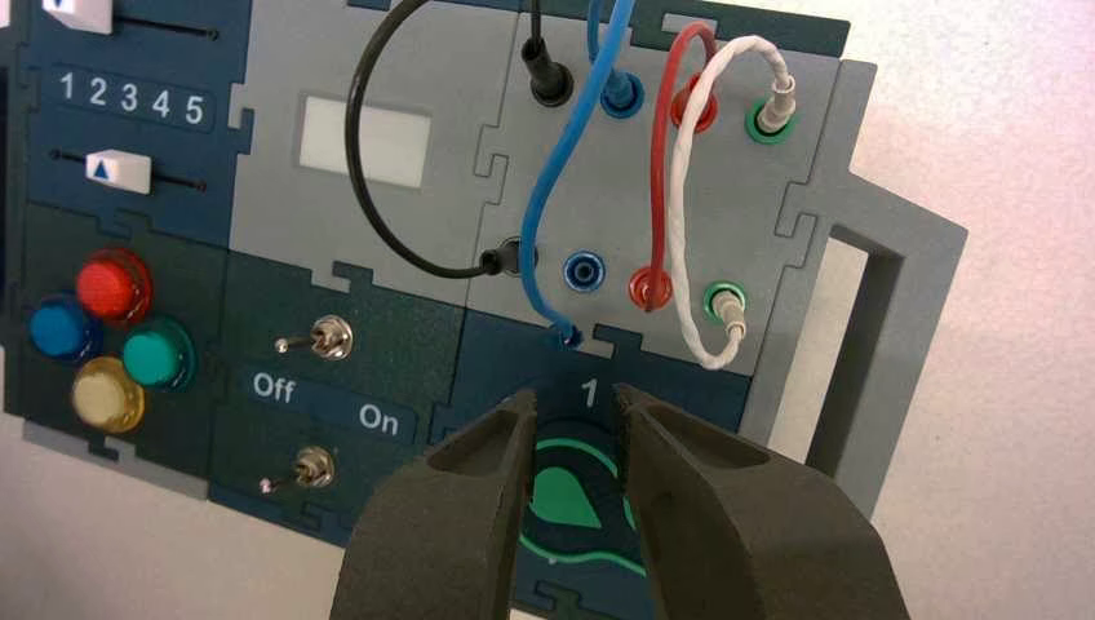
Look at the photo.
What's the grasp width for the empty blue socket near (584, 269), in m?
Around 0.014 metres across.
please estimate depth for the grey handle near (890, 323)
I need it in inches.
It's roughly 6.5 inches from the lens.
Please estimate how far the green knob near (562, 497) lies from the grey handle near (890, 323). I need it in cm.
Just about 11.4 centimetres.
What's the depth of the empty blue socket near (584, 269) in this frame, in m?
0.182 metres, roughly.
